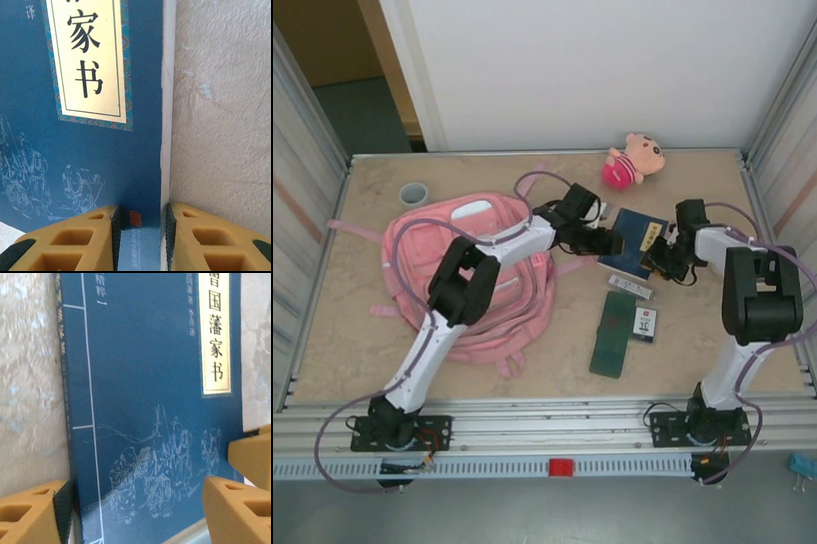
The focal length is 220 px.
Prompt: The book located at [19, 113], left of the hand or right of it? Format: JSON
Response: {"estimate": "left"}

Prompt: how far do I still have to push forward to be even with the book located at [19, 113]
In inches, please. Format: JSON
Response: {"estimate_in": 1.0}

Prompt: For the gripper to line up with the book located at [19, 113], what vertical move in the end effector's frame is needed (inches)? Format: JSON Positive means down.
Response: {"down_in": -1.4}

